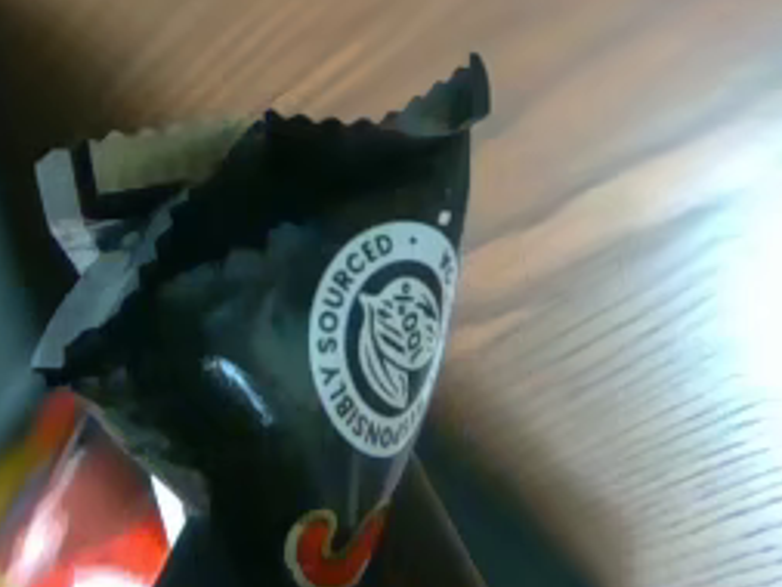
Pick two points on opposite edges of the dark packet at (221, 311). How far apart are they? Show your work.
Real size ≈ 2.9 cm
Edge pixels: (80, 287), (442, 350)
Size in the image = √((442 - 80)² + (350 - 287)²) = 367 px
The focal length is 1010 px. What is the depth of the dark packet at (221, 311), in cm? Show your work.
Distance from the camera = focal length · real size / size in the image = 1010 · 2.9 / 367 = 8.0 cm
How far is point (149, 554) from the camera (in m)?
0.250
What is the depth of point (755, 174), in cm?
22.7
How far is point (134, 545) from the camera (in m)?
0.250
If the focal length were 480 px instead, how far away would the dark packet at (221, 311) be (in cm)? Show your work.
Distance from the camera = focal length · real size / size in the image = 480 · 2.9 / 367 = 3.8 cm
